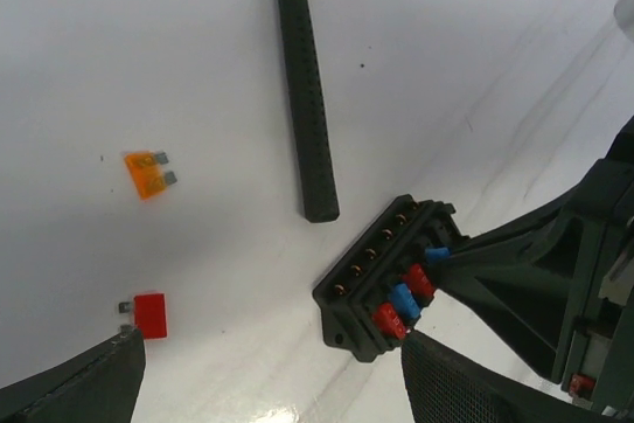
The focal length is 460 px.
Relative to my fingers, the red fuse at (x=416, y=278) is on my right.
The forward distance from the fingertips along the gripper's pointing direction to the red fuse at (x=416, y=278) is 7.0cm.
